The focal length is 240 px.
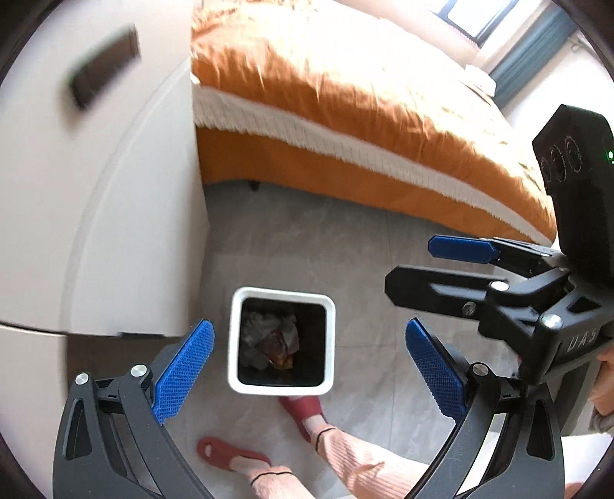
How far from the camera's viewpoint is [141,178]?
0.186 meters

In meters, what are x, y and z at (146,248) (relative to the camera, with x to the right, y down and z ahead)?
(-0.189, -0.010, 0.230)

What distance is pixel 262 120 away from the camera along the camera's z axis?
43.1cm

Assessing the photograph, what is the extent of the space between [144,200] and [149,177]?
2.6 cm

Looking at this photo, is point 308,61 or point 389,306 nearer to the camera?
point 308,61

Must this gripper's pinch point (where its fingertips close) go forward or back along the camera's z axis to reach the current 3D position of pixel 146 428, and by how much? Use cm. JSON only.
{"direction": "back", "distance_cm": 8.9}

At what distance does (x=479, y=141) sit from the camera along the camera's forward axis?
21.85 inches

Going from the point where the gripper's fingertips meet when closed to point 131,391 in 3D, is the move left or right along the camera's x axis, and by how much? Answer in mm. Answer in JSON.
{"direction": "left", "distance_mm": 59}

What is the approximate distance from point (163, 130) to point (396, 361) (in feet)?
3.070

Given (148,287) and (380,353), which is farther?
(380,353)

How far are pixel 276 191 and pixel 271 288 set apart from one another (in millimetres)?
366

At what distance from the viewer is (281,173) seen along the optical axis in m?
0.655

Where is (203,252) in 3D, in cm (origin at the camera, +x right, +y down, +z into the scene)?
(-28.8, -1.1, 60.9)

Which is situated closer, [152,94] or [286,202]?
[152,94]

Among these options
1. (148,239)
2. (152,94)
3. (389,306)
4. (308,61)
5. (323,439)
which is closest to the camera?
(152,94)

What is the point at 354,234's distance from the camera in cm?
90.2

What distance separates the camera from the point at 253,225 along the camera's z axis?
798 mm

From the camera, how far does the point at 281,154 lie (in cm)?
55.2

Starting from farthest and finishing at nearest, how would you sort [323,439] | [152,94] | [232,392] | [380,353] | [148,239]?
[380,353] → [232,392] → [323,439] → [148,239] → [152,94]

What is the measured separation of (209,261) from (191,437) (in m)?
0.588

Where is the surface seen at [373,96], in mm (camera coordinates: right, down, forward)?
(152, -369, 438)

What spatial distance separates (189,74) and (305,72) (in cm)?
27.7

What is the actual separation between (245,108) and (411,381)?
1.032m

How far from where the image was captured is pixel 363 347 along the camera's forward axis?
76.9 centimetres

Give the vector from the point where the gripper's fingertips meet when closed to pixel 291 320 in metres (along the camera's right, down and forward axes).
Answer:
(-0.045, 0.148, 0.528)

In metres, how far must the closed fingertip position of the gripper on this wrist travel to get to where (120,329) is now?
0.189

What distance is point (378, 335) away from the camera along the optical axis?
0.798m
